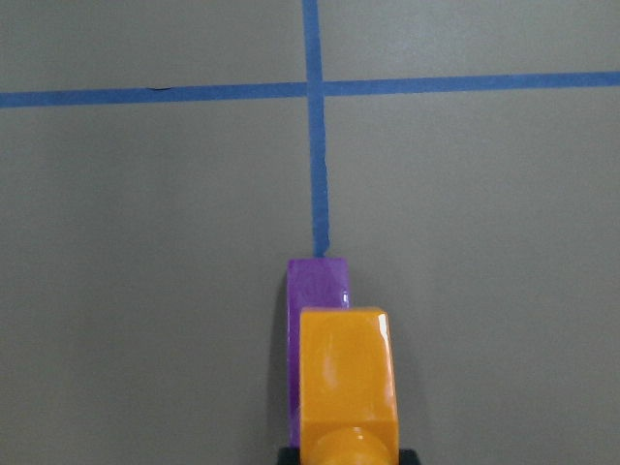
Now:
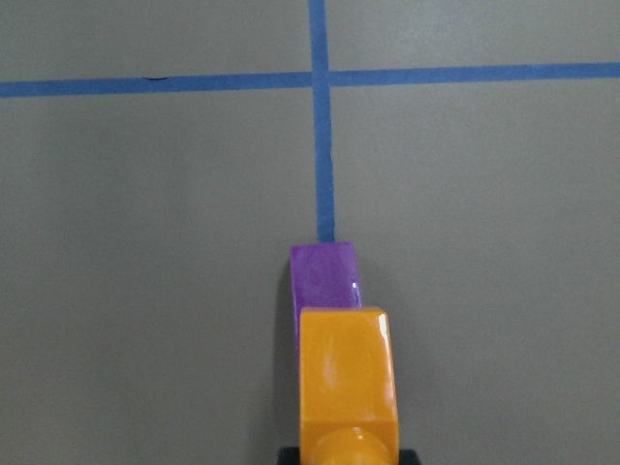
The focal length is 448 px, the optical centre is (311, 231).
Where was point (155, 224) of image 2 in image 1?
[159, 226]
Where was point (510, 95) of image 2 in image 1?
[493, 103]
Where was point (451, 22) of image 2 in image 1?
[438, 35]
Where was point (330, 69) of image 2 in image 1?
[324, 79]
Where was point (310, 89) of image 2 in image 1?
[305, 99]
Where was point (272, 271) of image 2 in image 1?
[270, 270]
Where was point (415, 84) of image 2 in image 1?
[403, 94]
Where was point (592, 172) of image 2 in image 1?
[570, 176]
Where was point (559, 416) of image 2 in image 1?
[539, 404]
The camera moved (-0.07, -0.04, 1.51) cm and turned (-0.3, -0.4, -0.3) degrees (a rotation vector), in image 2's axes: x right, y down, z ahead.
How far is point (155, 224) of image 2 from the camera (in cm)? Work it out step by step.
Match in image 1: (159, 226)
Lens distortion: small
Without the rotation = (159, 226) rotated by (0.3, 0.4, 0.3) degrees = (163, 223)
Parallax in x = 163 - 155 = 8 px, too small to triangulate
Estimated depth ≈ 24.2 cm
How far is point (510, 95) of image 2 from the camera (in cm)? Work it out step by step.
Match in image 1: (493, 103)
Lens distortion: small
Without the rotation = (493, 103) rotated by (0.3, 0.4, 0.3) degrees = (498, 101)
Parallax in x = 498 - 510 = -12 px
Pixels from centre = 498 - 311 = 187 px
Depth = (focal length * move right - pixels from centre * move ahead) / parallax = (448 * (-0.07) - 187 * 1.51) / (-12) = (-31.36 - 282.37) / (-12) = -313.73 / (-12) = 26.1 cm
